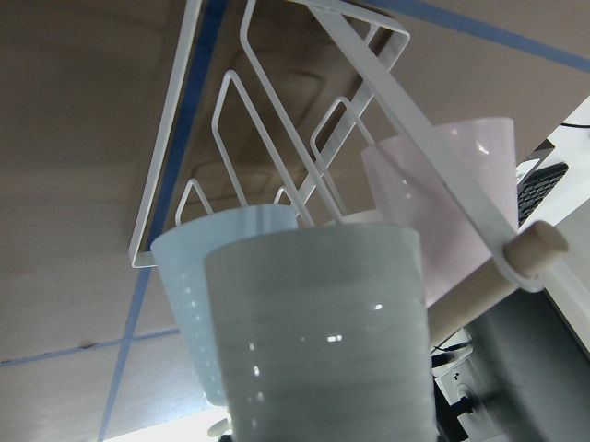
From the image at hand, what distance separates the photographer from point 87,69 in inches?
8.29

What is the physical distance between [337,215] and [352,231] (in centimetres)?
7.1

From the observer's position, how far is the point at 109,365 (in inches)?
19.50

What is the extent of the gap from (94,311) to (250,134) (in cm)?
23.4

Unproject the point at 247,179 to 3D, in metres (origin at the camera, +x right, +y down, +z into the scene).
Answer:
(-0.037, -0.031, 0.323)

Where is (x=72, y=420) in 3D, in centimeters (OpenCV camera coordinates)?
(-31.4, 28.2, 59.6)

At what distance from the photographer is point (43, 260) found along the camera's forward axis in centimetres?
30.9

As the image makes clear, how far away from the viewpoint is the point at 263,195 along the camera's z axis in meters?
0.347

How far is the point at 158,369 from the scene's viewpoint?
1.853 feet

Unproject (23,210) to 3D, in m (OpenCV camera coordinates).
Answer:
(-0.170, -0.006, 0.266)

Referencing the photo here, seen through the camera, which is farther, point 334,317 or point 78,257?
point 78,257

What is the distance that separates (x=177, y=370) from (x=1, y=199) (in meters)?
0.412

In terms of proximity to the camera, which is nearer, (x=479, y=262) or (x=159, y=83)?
(x=479, y=262)

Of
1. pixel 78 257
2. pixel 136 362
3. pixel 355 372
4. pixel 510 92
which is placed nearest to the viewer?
pixel 355 372

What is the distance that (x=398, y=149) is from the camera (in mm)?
197

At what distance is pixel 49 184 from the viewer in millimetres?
257

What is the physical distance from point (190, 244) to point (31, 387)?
1.336 feet

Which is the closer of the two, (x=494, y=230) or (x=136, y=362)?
(x=494, y=230)

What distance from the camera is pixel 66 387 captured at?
49.9 centimetres

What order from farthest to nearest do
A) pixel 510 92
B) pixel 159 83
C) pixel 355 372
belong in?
pixel 510 92 → pixel 159 83 → pixel 355 372

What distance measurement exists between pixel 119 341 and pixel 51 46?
344mm

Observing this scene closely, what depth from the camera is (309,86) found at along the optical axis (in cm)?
27.3

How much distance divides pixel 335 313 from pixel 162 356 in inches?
19.56
